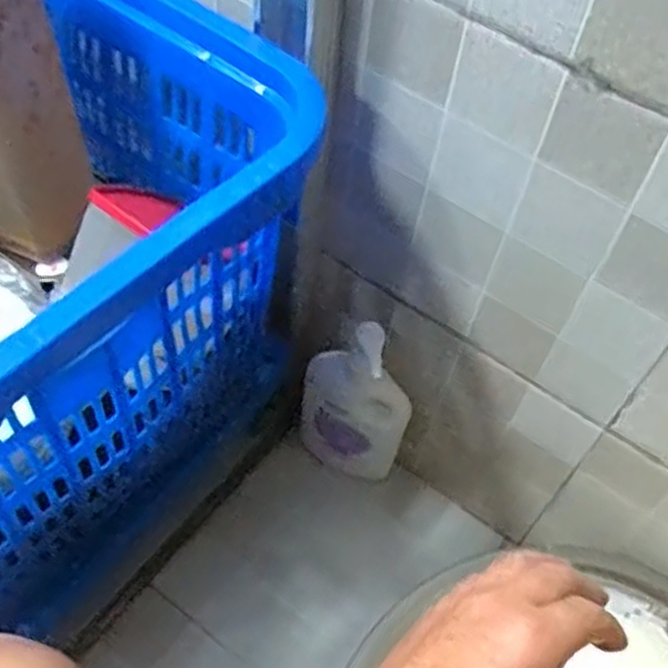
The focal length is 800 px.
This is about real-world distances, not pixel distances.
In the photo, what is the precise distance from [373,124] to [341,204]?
4.50 inches

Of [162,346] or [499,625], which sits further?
[162,346]

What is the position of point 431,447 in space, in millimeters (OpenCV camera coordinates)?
(112, 130, 910)

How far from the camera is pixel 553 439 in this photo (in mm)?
752

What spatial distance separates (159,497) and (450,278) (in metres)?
0.34

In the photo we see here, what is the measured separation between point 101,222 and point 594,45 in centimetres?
39.5

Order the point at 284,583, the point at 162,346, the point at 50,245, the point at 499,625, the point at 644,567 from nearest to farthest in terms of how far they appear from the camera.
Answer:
the point at 499,625 < the point at 162,346 < the point at 50,245 < the point at 644,567 < the point at 284,583

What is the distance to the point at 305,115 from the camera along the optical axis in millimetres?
535

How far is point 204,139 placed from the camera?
661 mm

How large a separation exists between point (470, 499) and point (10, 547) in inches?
20.37

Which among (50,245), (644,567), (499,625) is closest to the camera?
(499,625)

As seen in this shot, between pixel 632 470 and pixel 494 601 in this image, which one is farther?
pixel 632 470

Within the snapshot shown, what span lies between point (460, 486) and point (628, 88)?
0.55 metres

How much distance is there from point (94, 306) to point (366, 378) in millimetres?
427

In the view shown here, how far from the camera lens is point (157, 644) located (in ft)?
2.66

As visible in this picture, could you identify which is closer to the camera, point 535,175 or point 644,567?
point 535,175

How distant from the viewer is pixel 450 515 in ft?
3.04

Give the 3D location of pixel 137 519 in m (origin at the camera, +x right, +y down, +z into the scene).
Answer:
(-0.184, 0.173, 0.741)

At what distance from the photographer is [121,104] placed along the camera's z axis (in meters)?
0.70

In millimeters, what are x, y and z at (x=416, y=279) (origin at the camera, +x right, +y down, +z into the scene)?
(76, -50, 737)

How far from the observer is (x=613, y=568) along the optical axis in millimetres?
770

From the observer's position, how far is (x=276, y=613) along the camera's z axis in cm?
85.6

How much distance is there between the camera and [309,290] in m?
0.82
